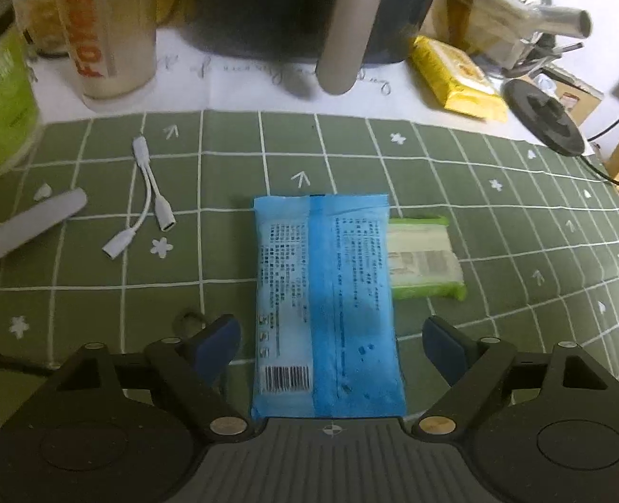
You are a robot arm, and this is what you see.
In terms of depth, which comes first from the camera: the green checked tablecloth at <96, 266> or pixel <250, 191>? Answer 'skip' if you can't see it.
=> The green checked tablecloth at <96, 266>.
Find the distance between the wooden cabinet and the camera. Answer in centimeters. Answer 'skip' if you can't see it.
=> skip
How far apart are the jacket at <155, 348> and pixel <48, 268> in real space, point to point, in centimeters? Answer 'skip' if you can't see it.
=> skip
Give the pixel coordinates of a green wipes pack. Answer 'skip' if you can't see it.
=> <425, 257>
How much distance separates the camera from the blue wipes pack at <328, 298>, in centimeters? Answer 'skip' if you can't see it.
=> 18.1 centimetres.
